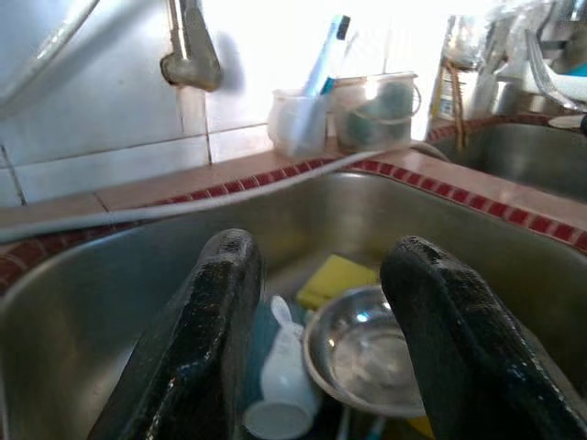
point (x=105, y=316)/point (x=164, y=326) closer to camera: Point (x=164, y=326).
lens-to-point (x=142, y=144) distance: 38.5 centimeters.
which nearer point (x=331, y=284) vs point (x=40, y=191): Point (x=40, y=191).
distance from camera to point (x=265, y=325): 33.8 centimeters.
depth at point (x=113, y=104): 35.2 centimeters.
